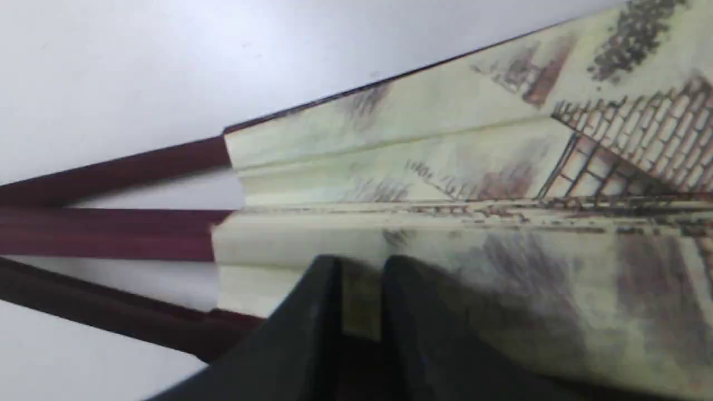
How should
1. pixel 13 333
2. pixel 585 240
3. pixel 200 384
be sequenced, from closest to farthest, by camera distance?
pixel 200 384
pixel 585 240
pixel 13 333

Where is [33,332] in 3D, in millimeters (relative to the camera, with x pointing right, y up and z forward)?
(-104, -51, 161)

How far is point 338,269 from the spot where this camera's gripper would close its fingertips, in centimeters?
1.6

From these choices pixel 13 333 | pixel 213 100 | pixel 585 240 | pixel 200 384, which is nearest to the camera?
pixel 200 384

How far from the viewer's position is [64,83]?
148mm

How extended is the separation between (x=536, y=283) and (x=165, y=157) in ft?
0.323

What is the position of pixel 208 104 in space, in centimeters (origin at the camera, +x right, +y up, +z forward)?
(-4.1, 1.7, 13.5)

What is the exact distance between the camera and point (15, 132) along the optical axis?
0.155 meters

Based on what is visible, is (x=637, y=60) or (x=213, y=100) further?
(x=213, y=100)

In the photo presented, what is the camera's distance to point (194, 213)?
0.442ft

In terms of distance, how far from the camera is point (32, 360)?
16.2 centimetres

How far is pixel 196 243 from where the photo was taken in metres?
0.127

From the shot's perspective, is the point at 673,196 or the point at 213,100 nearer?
the point at 673,196

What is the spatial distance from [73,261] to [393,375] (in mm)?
104

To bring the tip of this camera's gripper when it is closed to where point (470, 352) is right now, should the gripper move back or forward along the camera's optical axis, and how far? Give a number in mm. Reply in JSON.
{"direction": "back", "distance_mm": 47}

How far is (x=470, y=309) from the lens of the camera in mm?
105

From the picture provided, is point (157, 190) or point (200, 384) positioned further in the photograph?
point (157, 190)

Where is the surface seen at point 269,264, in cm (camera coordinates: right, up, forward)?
(-2.2, -2.3, 12.3)

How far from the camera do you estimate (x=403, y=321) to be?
87 millimetres

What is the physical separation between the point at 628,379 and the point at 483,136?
0.054 meters

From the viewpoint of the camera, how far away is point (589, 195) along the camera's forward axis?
4.00 inches

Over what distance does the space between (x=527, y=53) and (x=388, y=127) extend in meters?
0.033

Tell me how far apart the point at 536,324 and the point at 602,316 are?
0.040 ft

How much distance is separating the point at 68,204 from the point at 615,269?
0.143 m

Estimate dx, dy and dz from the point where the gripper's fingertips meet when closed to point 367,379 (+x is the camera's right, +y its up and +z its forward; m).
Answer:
(0.001, -0.018, -0.006)

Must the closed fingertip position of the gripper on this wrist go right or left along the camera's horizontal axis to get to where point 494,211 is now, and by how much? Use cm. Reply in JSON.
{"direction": "right", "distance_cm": 2.8}

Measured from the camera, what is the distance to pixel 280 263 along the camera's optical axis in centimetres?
12.1
